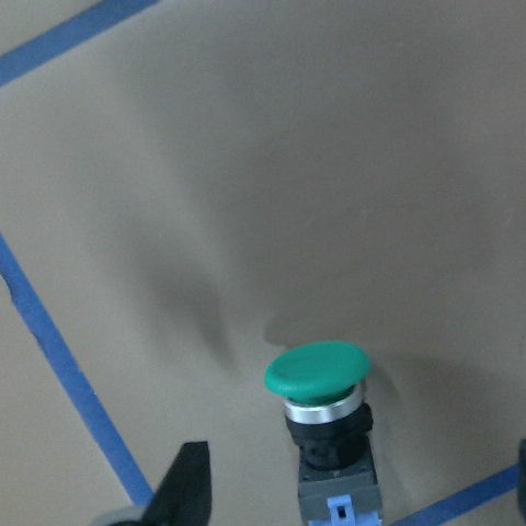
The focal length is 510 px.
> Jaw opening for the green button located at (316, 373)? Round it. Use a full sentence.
A gripper closing on the green button located at (316, 373) needs an opening of about 4 cm.
